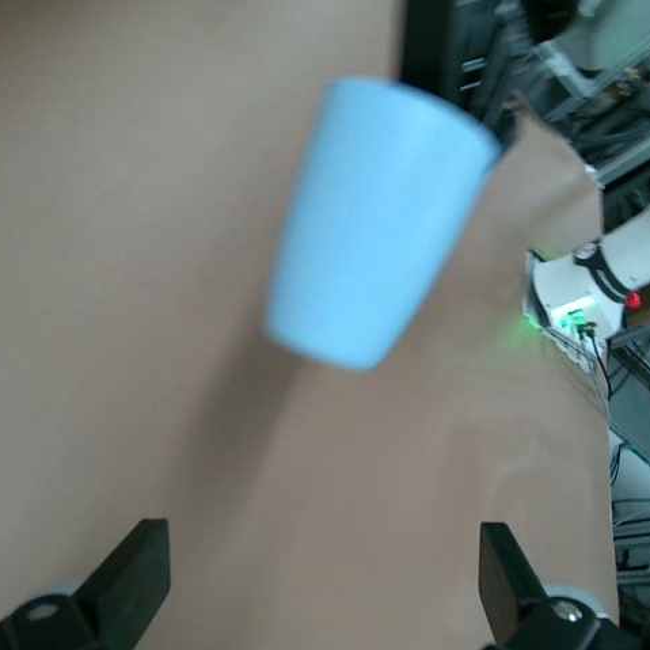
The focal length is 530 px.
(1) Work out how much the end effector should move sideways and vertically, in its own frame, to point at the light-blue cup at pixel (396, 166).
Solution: Move the gripper 3.0 centimeters to the right and 13.9 centimeters up.
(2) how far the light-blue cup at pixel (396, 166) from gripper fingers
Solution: Something like 18.9 centimeters.
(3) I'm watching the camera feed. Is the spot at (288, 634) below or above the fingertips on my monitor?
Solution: The spot at (288, 634) appears below the fingertips in the shot.
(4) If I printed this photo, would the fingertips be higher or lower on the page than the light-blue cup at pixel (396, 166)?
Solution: The fingertips are lower in the photo.
